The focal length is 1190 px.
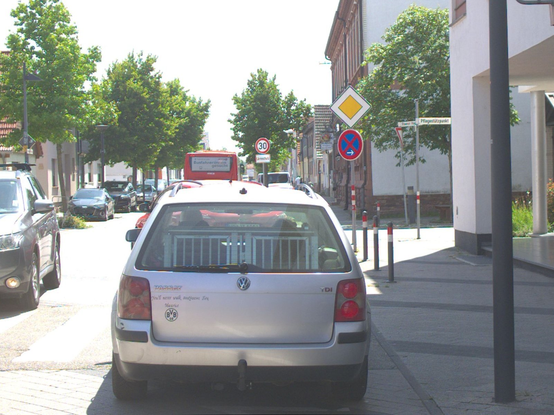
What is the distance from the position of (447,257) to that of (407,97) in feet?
56.5

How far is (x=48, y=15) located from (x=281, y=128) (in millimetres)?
9852

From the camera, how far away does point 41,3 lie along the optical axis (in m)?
44.6

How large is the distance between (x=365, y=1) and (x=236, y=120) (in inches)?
351

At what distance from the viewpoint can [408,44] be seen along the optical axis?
124 ft

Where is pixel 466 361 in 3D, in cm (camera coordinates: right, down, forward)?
(154, 125, 968)

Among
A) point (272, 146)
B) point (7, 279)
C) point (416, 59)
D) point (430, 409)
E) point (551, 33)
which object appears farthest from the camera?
point (272, 146)

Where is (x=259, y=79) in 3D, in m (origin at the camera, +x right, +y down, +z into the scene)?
(-0.68, -5.01, 46.62)

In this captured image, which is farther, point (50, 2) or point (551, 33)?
point (50, 2)

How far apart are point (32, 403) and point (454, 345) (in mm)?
4072

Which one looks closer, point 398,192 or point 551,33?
point 551,33

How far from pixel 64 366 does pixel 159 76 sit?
60305mm

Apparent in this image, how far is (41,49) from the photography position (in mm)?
45124

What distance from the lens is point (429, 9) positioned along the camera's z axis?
125 ft

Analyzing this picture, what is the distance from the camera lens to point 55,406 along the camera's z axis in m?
8.07

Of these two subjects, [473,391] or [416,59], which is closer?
[473,391]

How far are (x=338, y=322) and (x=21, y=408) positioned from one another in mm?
2358

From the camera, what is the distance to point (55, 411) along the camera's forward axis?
7896 millimetres

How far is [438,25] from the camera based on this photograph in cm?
3861

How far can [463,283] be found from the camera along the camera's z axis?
53.3ft

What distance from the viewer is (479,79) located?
2129 centimetres

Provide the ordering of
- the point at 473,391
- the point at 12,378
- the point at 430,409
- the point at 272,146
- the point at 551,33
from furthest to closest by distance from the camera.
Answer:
the point at 272,146 → the point at 551,33 → the point at 12,378 → the point at 473,391 → the point at 430,409

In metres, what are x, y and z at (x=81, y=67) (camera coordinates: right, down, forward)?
(-7.26, -5.17, 44.15)
